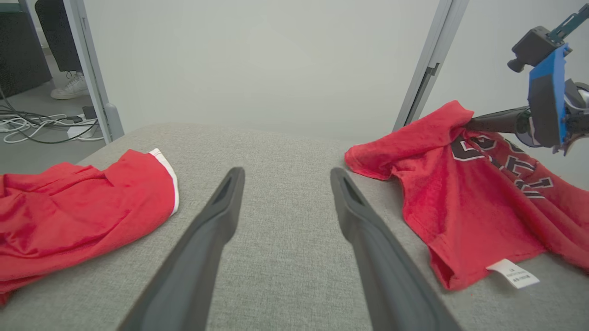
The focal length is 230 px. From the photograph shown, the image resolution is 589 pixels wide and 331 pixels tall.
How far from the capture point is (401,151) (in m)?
0.303

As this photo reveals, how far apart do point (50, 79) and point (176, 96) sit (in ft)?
5.339

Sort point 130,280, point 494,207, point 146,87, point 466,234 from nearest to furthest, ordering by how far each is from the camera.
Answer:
1. point 130,280
2. point 466,234
3. point 494,207
4. point 146,87

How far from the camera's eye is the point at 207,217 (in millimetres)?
75

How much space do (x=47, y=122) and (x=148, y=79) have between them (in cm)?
89.1

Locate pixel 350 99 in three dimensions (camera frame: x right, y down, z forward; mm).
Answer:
(176, -184, 687)

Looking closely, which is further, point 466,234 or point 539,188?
point 539,188

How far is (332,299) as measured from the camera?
0.597 feet

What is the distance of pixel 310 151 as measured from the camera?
1.256ft

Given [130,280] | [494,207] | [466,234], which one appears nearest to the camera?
[130,280]

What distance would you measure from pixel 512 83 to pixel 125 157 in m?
0.916

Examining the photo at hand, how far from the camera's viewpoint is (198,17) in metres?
0.617

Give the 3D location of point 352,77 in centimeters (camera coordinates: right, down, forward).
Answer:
(17.3, -23.9, 65.2)

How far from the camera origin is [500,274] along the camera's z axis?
0.209m

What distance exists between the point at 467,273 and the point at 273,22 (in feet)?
2.152

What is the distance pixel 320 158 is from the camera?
0.364m

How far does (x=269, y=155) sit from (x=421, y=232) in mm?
226

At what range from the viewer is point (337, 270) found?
0.663ft

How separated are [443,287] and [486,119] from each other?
207 millimetres

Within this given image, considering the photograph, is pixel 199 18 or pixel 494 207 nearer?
pixel 494 207

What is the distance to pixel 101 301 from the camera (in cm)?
16.6

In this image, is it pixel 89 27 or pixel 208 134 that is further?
pixel 89 27

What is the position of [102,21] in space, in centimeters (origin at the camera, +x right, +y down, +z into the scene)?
(-56.1, -41.3, 64.6)
